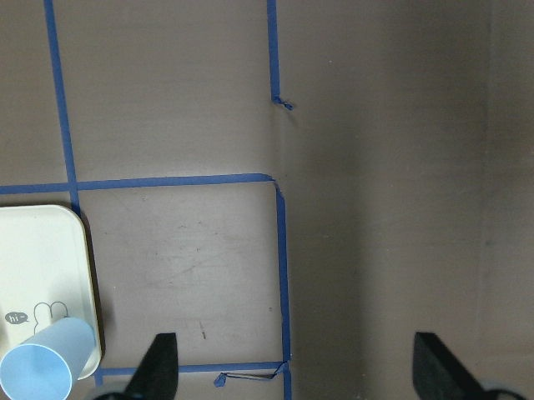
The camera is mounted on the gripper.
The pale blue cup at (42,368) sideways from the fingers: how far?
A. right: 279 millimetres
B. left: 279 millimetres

B

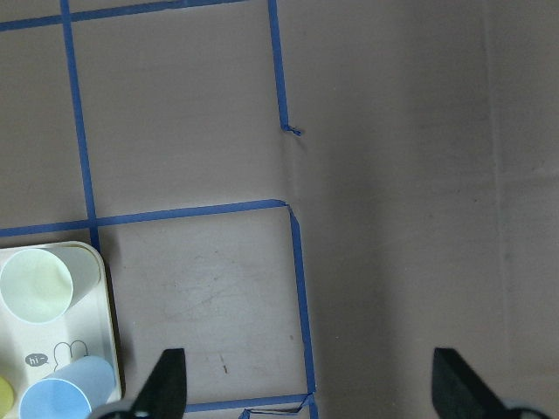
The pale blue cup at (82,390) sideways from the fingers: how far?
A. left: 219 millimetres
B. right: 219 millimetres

A

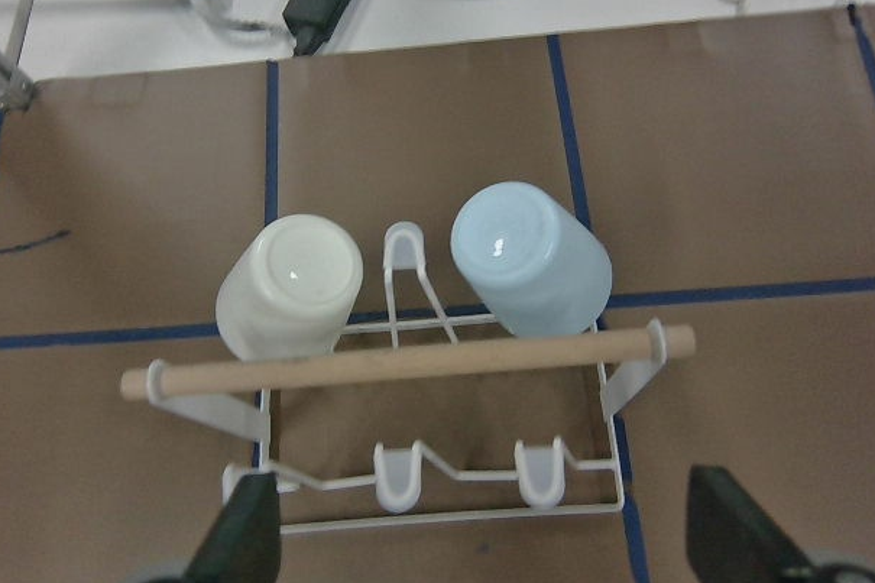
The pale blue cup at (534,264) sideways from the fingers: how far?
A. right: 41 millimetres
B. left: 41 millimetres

A

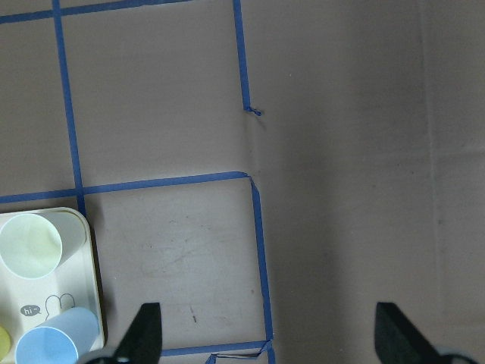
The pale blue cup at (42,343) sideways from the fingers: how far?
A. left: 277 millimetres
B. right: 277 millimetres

A

